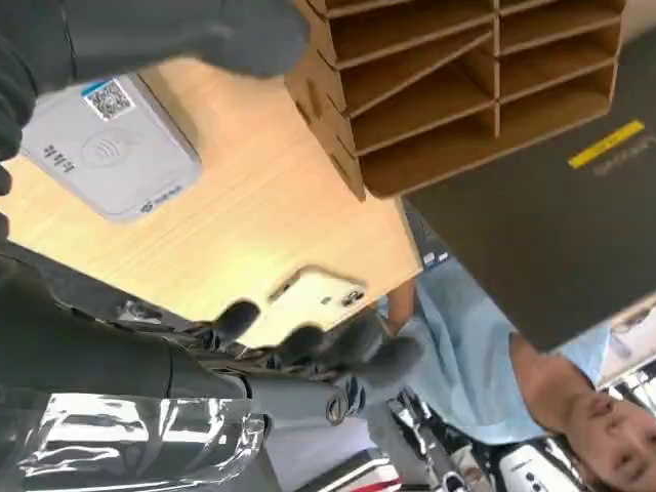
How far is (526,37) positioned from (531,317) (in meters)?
0.201

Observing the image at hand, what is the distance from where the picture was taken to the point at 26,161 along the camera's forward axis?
29.0 cm

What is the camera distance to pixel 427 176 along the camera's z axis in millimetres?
302

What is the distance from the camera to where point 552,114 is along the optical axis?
32.3cm

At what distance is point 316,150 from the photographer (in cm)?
41.7

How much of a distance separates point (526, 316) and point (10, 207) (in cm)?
39.7

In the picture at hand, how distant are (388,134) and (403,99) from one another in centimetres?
3.8

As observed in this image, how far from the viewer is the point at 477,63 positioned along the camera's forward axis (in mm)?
293

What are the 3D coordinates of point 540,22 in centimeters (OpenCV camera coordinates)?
(13.9, -14.7, 29.5)

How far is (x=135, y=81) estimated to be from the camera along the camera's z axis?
0.273 meters

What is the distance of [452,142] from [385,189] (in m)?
0.062

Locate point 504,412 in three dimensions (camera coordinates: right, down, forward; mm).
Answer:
(351, 332, 890)

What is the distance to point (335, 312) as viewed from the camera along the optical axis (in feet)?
2.265

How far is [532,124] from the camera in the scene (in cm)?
31.9

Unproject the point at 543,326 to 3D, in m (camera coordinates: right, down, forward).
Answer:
(0.163, 0.061, 0.340)

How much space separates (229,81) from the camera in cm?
32.2
